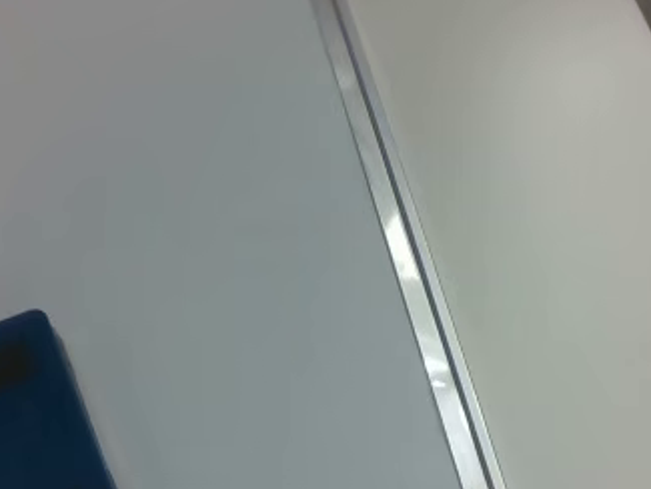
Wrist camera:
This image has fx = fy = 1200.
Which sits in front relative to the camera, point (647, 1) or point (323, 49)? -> Point (323, 49).
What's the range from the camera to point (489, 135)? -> Roughly 58.0 cm.
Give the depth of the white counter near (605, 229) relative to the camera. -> Roughly 54.4 cm.
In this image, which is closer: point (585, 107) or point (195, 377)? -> Point (195, 377).
